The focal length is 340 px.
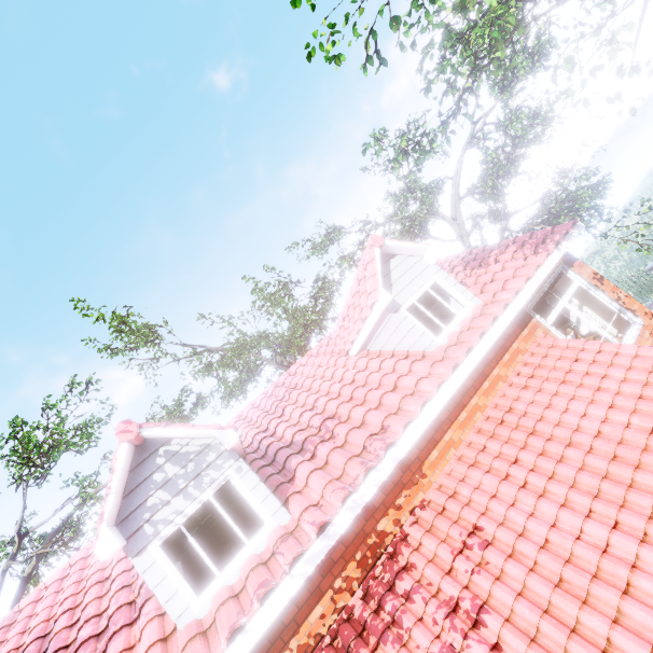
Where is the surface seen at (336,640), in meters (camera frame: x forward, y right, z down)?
(4.73, 0.14, 4.31)

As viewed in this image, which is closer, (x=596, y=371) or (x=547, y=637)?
(x=547, y=637)

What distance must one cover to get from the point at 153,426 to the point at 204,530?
181 cm

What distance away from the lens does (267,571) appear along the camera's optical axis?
15.3ft

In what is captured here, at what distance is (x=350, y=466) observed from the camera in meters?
5.48

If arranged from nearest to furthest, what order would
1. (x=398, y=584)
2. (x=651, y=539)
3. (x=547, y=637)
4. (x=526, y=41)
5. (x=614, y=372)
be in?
(x=547, y=637) → (x=651, y=539) → (x=398, y=584) → (x=614, y=372) → (x=526, y=41)

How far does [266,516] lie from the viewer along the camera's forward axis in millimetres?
5309

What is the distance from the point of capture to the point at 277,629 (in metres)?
4.73

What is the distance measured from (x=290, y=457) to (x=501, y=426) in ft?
13.1

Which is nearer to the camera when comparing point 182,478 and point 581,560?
point 581,560

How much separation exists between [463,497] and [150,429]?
199 inches

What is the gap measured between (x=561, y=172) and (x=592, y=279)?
15.8 feet

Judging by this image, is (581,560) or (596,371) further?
(596,371)

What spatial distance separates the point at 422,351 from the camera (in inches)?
289

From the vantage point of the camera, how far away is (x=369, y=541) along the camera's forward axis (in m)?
5.38

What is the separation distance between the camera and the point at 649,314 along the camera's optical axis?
8623 millimetres

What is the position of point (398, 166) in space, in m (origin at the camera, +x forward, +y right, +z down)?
(7.36, 1.54, -3.42)

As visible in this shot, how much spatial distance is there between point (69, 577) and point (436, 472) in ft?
27.2

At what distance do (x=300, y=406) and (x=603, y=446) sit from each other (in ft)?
19.3

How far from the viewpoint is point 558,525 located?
15.2 feet

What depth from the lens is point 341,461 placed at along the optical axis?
224 inches

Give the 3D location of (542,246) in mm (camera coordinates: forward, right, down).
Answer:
(8510, 5362, -1984)

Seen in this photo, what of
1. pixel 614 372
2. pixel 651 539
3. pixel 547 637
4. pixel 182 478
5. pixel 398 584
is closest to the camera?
pixel 547 637
